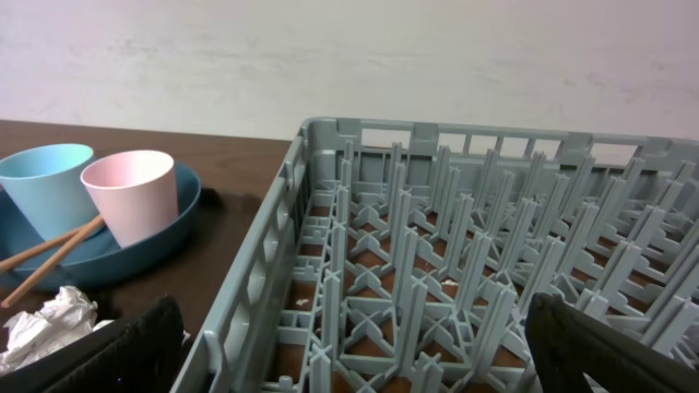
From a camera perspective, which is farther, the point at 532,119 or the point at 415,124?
the point at 532,119

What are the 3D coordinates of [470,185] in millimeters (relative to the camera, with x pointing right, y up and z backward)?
(154, 12, -440)

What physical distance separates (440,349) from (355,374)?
0.236ft

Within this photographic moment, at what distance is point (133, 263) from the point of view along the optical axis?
0.307m

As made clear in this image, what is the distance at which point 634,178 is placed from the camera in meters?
0.415

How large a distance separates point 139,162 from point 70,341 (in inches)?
6.90

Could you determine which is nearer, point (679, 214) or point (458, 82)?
point (679, 214)

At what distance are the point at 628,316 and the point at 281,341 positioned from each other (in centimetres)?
29.6

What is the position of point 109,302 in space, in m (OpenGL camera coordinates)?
(-0.203, -0.093, -0.301)

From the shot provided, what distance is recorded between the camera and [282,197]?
0.952 feet

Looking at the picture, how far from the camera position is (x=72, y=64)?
598 millimetres

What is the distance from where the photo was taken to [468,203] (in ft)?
1.019

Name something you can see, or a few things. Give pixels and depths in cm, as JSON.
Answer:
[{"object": "paper wad", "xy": [49, 319], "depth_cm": 24.1}]

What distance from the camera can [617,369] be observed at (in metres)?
0.065

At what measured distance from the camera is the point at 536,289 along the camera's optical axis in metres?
0.285

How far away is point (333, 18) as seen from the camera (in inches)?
20.52

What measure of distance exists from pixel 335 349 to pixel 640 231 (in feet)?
1.001

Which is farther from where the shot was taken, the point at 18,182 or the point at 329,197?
the point at 329,197
